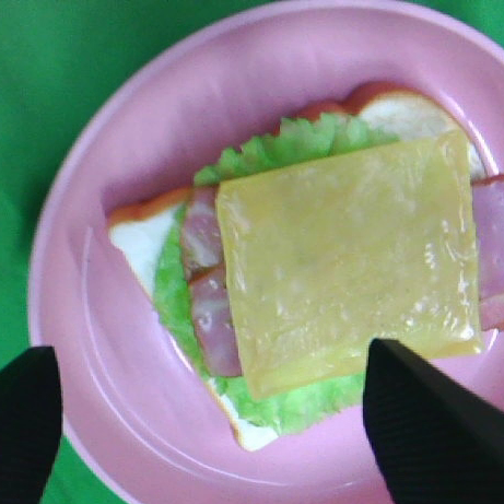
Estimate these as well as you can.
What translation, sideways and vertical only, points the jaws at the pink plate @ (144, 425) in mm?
left 25 millimeters and down 78 millimeters
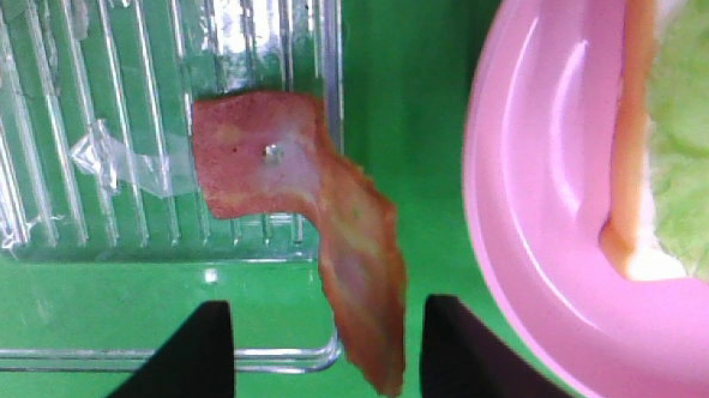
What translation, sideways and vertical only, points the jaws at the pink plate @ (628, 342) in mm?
right 107 millimeters and down 52 millimeters
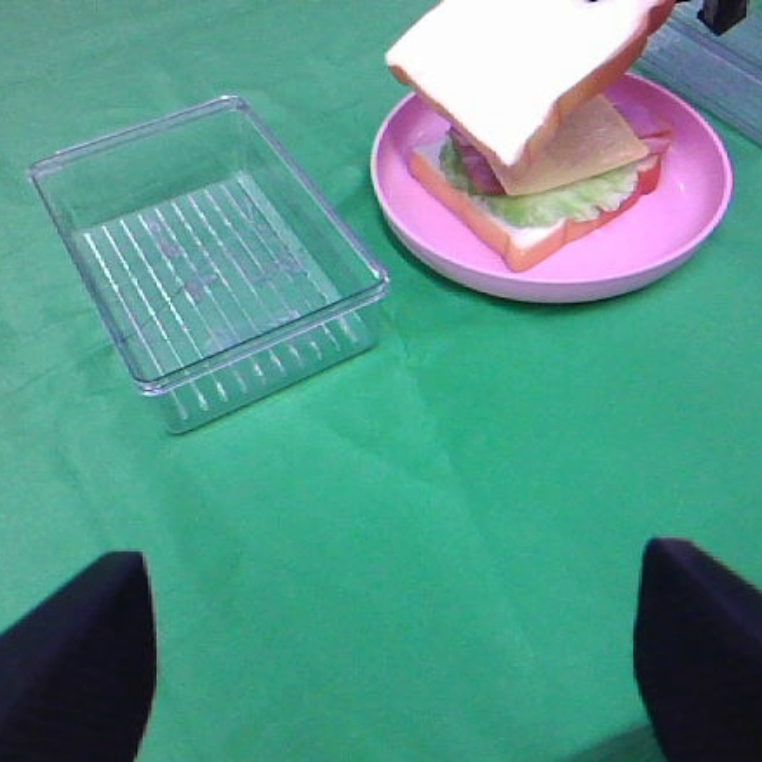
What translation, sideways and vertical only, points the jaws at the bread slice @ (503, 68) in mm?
right 64 millimeters and up 65 millimeters
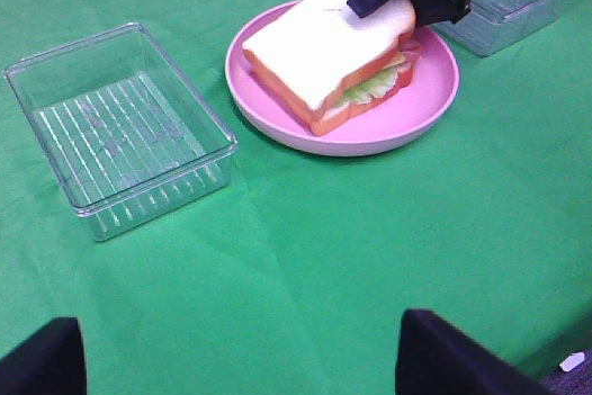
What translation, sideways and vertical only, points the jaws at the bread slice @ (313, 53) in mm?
right 73 millimeters and up 24 millimeters
